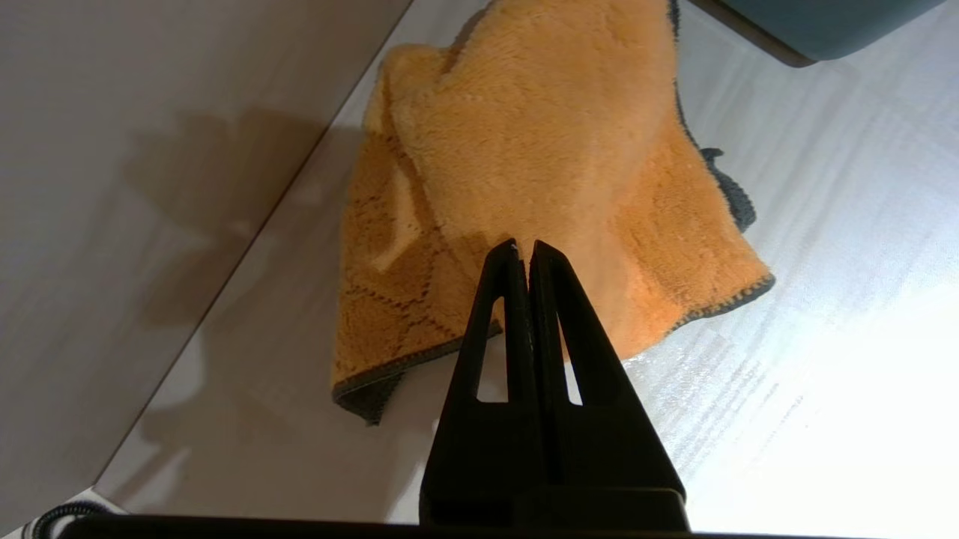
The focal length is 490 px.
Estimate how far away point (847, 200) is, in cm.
21.8
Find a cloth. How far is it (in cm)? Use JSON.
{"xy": [539, 173], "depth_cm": 14.5}
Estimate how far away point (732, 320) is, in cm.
21.7
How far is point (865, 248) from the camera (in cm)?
21.8
